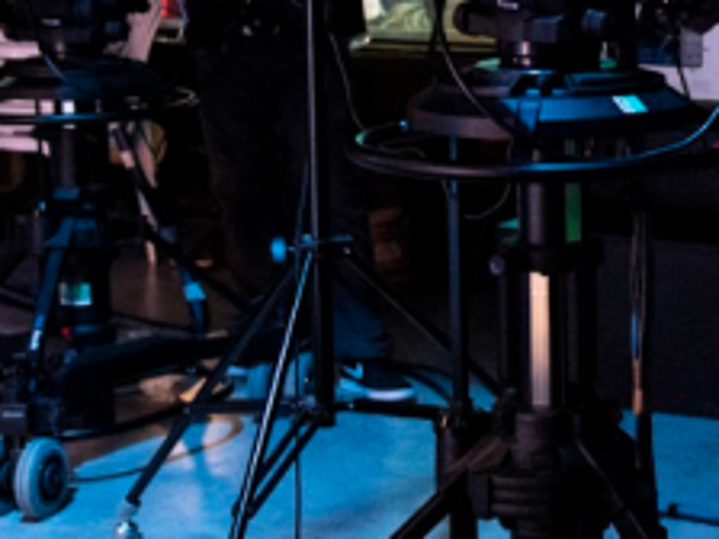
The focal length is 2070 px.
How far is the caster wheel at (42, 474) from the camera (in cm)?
405.5
